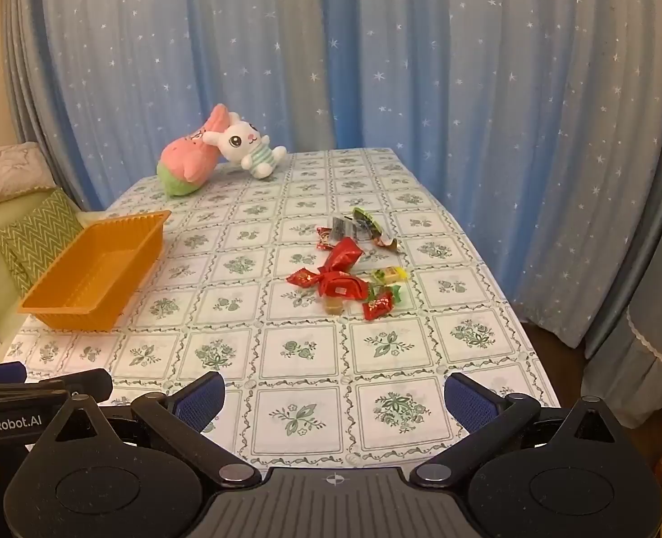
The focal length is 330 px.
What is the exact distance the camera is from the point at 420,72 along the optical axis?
2.790 ft

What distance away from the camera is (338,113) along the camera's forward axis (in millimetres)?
948

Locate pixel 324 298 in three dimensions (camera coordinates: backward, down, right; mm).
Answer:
(-438, 38, -9)

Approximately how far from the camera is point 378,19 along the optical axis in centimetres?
75.3

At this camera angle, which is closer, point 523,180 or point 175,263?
point 175,263

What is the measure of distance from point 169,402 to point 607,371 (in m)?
1.403

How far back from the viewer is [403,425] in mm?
287

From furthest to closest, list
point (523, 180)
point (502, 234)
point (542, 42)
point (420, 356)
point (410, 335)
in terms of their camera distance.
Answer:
point (502, 234) > point (523, 180) > point (542, 42) > point (410, 335) > point (420, 356)

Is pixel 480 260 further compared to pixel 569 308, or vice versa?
pixel 569 308

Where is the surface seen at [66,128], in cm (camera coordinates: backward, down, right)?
(-111.0, -68.8, -122.9)

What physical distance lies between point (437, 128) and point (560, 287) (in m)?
0.809

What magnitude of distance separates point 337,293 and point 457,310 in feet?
0.513

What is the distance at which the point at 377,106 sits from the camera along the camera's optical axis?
0.925 metres

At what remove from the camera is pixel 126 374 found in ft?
1.147

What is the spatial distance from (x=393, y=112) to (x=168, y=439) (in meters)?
1.022

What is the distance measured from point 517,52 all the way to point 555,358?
118.6 cm

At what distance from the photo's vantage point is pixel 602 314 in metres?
1.030

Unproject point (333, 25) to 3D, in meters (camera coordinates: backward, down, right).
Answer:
(-0.791, -0.706, 0.004)

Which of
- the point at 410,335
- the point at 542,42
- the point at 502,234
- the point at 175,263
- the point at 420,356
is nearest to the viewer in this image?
the point at 420,356

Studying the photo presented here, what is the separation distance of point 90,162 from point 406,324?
62.46 inches

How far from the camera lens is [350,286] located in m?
0.432

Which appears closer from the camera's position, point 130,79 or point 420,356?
point 420,356

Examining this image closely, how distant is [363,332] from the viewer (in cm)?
38.8
